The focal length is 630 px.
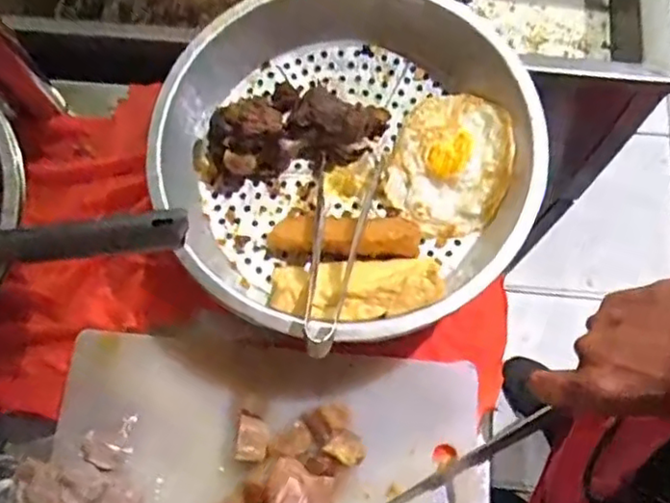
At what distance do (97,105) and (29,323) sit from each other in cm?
19.1

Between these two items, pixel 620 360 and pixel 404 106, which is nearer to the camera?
pixel 620 360

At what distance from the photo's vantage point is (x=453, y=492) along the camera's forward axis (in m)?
0.437

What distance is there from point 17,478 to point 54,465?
0.026m

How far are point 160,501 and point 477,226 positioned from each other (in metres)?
0.290

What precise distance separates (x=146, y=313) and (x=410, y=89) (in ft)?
0.875

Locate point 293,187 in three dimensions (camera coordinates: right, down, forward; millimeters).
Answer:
(-32, -49, 481)

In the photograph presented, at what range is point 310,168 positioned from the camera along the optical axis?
486 millimetres

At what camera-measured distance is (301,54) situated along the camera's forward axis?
50.2 centimetres

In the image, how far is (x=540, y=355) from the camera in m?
1.319

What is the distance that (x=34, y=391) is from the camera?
472 mm

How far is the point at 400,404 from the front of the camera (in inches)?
18.05

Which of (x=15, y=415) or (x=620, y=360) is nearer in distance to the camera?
(x=620, y=360)

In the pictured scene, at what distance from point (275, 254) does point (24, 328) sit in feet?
0.667

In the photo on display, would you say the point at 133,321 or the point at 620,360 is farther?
the point at 133,321

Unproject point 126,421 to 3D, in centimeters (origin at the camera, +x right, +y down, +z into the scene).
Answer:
(-14.4, 11.8, 44.0)

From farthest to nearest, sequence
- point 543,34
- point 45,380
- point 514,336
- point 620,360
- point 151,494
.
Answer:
point 514,336, point 543,34, point 45,380, point 151,494, point 620,360

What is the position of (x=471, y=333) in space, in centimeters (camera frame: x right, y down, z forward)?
(10.3, 6.2, 48.0)

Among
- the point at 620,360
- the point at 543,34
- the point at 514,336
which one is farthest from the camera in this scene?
the point at 514,336

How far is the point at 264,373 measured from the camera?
46.3 centimetres

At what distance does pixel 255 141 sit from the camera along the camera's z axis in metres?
0.443

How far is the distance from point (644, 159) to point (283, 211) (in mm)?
1313

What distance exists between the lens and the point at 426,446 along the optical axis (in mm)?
453
